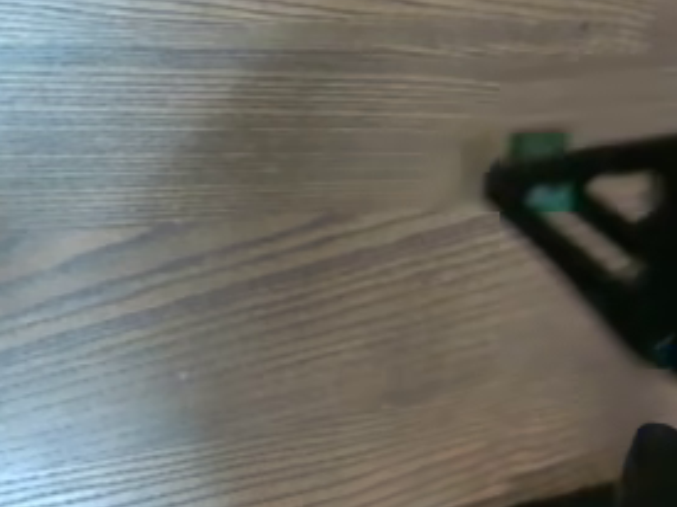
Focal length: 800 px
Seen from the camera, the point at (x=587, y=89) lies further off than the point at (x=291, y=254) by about 0.098 m.
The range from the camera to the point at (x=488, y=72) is 0.502 m.
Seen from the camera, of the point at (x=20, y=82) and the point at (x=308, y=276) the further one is the point at (x=308, y=276).
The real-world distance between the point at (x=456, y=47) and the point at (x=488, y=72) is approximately 0.028 m.
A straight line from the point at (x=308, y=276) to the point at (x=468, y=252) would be 0.113 m long.
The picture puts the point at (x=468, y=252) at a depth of 0.517 m.
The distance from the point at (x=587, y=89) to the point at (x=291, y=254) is 0.235 m.
